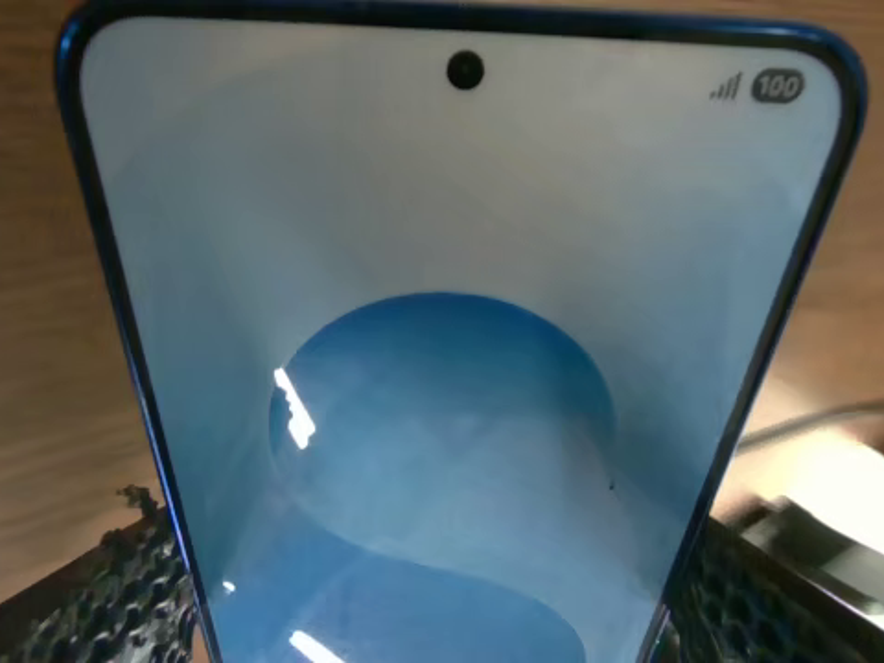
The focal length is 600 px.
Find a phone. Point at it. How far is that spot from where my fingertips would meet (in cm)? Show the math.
Where the fingertips would meet: pixel (439, 544), depth ≈ 9.5 cm
Phone: pixel (457, 212), depth ≈ 6.8 cm
Ahead = object depth − fingertip depth = 6.8 − 9.5 = -2.7 cm
Right of the fingertips ≈ 0.2 cm
Down from the fingertips ≈ -4.7 cm
Straight-line distance = √(ahead² + right² + down²) = √((-2.7)² + 0.2² + (-4.7)²) = 5.4 cm
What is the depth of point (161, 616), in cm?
8.9
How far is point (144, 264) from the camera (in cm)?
7.1
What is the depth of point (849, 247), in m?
0.261
